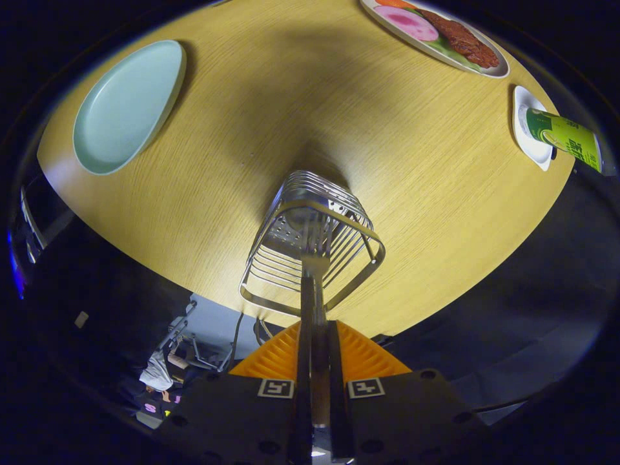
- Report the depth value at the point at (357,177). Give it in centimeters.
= 20
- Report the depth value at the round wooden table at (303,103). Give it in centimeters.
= 16
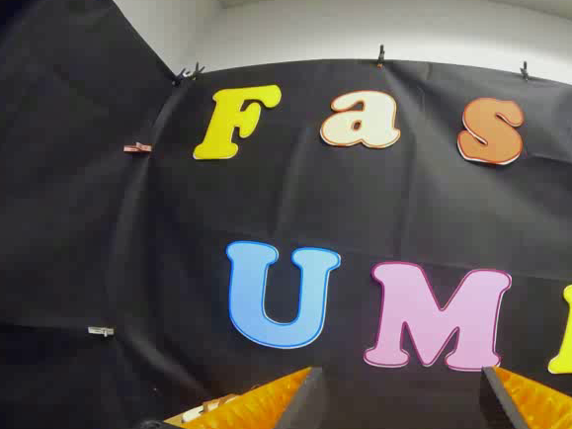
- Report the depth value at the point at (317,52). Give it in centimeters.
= 115
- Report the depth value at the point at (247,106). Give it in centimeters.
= 108
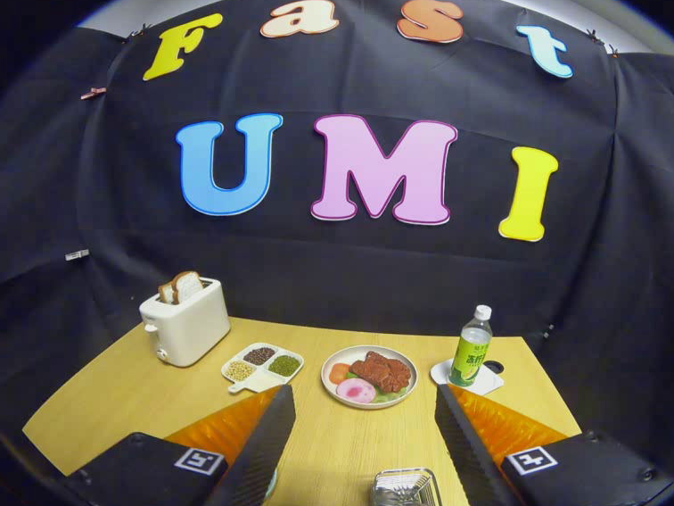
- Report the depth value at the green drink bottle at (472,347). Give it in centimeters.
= 45
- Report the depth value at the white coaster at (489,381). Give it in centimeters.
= 49
